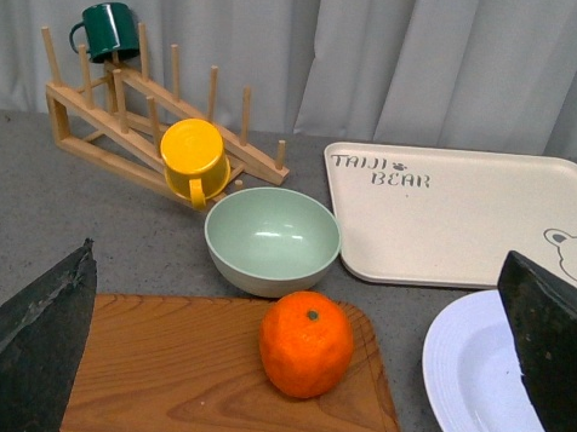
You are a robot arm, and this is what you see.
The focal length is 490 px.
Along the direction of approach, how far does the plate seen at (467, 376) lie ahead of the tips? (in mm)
The plate seen at (467, 376): 183 mm.
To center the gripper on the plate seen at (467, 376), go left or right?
Right, judging by the image.
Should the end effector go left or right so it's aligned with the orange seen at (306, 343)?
Right, as far as I can tell.
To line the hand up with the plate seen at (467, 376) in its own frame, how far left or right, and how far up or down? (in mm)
The sideways and vertical offset from the gripper's axis to the plate seen at (467, 376) is 171 mm to the right and 276 mm down.
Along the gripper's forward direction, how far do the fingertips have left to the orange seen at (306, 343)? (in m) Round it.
0.16 m or so.
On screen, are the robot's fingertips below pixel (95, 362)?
No.
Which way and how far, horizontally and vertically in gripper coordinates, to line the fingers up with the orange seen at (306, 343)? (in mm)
Move the gripper 31 mm to the right and 213 mm down.
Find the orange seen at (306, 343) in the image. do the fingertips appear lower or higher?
In the image, the fingertips appear higher than the orange seen at (306, 343).
